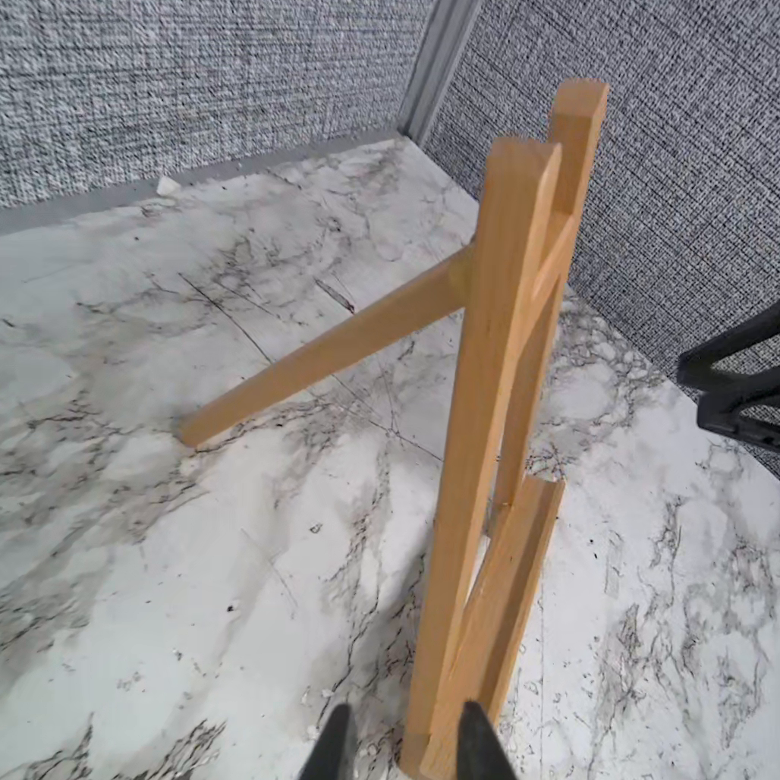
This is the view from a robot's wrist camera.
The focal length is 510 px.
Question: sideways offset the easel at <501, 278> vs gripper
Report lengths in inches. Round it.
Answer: right by 1

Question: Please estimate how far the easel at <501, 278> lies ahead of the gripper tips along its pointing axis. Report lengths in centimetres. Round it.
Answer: 7

